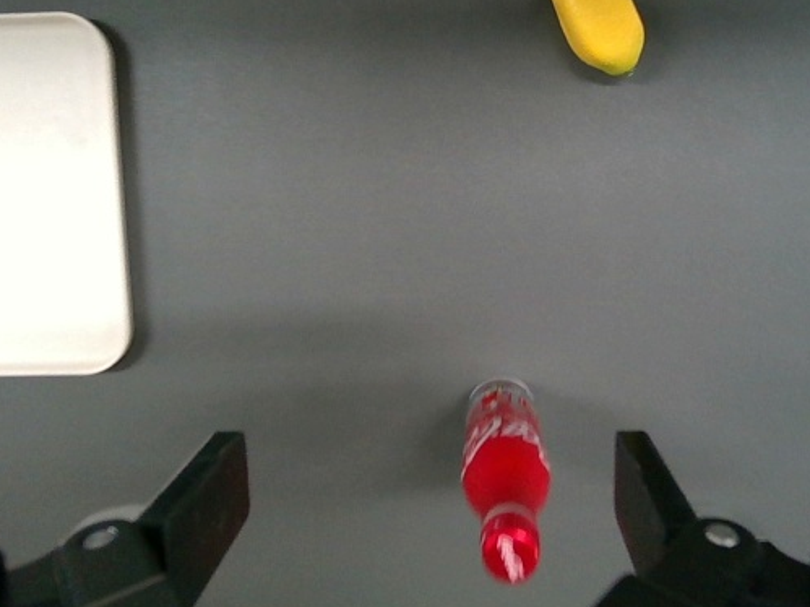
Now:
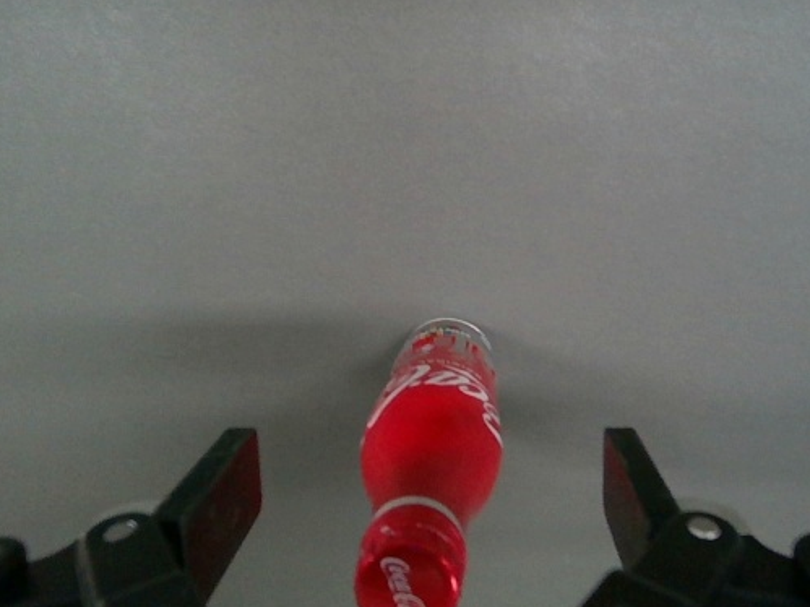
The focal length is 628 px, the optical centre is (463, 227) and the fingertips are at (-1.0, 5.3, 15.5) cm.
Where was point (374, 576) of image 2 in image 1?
[492, 551]
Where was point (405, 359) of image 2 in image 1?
[478, 412]
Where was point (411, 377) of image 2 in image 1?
[491, 428]
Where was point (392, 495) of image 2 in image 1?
[493, 505]
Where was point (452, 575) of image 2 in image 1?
[533, 549]
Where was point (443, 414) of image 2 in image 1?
[515, 450]
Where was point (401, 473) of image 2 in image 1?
[496, 491]
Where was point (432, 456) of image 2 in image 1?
[512, 478]
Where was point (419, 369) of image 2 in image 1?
[494, 421]
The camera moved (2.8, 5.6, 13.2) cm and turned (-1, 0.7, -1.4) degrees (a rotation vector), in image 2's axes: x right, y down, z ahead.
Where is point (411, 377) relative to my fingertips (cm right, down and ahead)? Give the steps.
In image 1: (491, 428)
Lens distortion: small
With the camera's turn undone = (491, 428) rotated by (1, -0.7, 1.4) degrees = (478, 416)
Disparity in x = 478 - 411 = 67 px
Pixels from centre = 478 - 463 = 15 px
Depth = (focal length * move right - pixels from centre * move ahead) / disparity = (628 * 2.8 - 15 * 13.2) / 67 = (1758.4 - 198) / 67 = 1560.4 / 67 = 23.3 cm
Right of the camera = (x - centre x) * depth / focal length = (411 - 463) * 23.3 / 628 = -1.9 cm
Down from the camera = (y - centre y) * depth / focal length = (377 - 227) * 23.3 / 628 = 5.6 cm
Offset = (right, down, depth) - fingertips = (-1.9, 5.6, 23.3) - (-1.0, 5.3, 15.5) = (-0.9, 0.3, 7.8) cm
If I closed now, would that point be between the fingertips? no
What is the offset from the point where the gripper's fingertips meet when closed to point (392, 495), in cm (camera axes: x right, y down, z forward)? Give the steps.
In image 1: (493, 505)
Lens distortion: small
With the camera's turn undone = (493, 505) rotated by (1, -0.7, 1.4) degrees = (479, 492)
Disparity in x = 479 - 392 = 87 px
Pixels from centre = 479 - 463 = 16 px
Depth = (focal length * move right - pixels from centre * move ahead) / disparity = (628 * 2.8 - 16 * 13.2) / 87 = (1758.4 - 211.2) / 87 = 1547.2 / 87 = 17.8 cm
Right of the camera = (x - centre x) * depth / focal length = (392 - 463) * 17.8 / 628 = -2.0 cm
Down from the camera = (y - centre y) * depth / focal length = (495 - 227) * 17.8 / 628 = 7.6 cm
Offset = (right, down, depth) - fingertips = (-2.0, 7.6, 17.8) - (-1.0, 5.3, 15.5) = (-1.0, 2.3, 2.3) cm
If I closed now, would that point be between the fingertips? no
